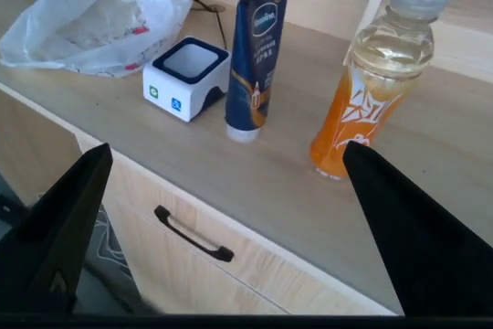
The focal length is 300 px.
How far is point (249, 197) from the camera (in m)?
0.371
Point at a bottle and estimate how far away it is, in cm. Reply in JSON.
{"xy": [393, 46], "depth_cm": 24.5}
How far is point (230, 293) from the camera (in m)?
0.529
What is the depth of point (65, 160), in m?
1.453
